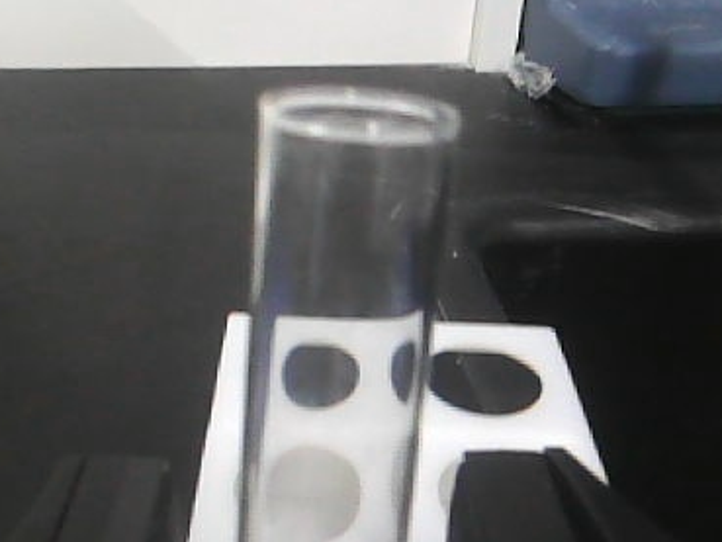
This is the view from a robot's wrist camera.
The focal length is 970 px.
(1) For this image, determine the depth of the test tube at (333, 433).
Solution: 10.6 centimetres
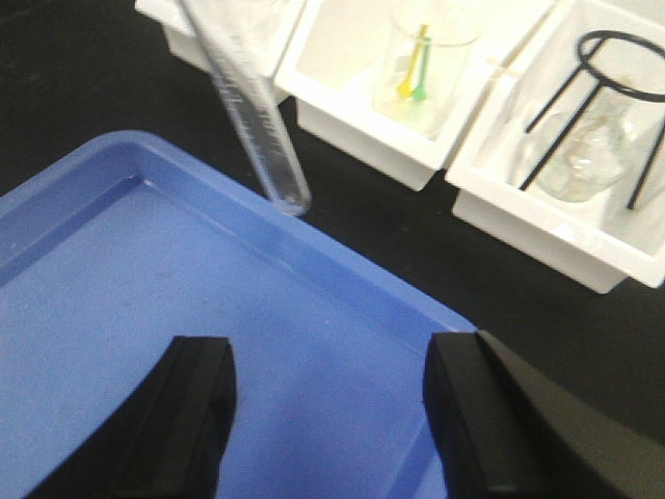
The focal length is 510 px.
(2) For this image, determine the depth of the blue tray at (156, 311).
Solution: 34.6 centimetres
